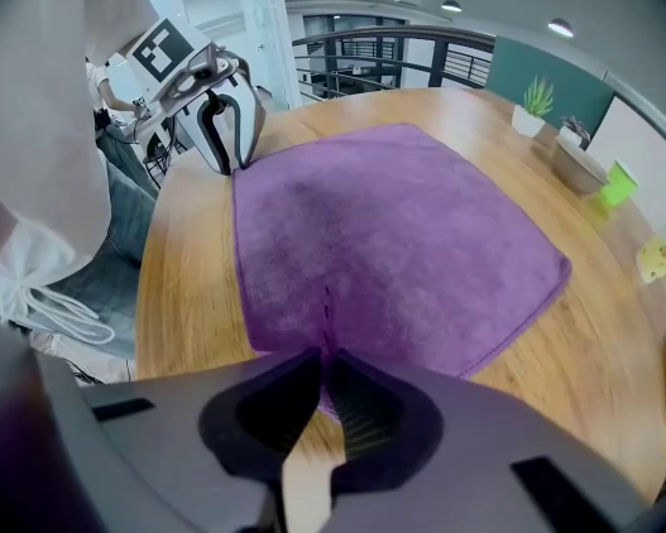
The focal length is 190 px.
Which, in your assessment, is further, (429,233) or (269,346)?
(429,233)

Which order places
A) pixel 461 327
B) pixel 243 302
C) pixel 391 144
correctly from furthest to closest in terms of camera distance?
1. pixel 391 144
2. pixel 243 302
3. pixel 461 327

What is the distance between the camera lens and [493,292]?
11.7 centimetres

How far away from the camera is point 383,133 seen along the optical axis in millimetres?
234

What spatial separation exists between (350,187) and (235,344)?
0.17m

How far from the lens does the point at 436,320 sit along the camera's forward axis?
113 millimetres

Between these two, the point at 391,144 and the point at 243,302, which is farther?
the point at 391,144

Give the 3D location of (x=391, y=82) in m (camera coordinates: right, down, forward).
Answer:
(1.434, -4.407, 3.338)

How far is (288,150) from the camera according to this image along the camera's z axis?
0.23 meters

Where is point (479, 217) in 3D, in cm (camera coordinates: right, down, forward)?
(13.7, -4.4, 14.9)

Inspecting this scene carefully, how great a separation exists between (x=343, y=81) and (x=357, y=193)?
4.68m

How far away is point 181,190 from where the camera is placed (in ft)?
0.72

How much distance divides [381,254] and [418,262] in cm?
2.9

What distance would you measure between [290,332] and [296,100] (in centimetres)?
289.7

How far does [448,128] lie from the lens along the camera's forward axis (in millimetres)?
239

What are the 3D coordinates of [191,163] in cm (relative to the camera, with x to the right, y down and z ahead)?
(-24.7, -17.7, 25.8)

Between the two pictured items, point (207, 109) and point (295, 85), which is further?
point (295, 85)

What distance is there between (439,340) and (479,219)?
0.12 metres

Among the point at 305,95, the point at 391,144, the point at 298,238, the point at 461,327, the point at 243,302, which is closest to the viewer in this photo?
the point at 461,327

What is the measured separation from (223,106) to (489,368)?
37.0cm

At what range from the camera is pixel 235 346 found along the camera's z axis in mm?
118

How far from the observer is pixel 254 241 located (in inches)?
6.22

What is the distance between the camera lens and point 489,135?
0.23m
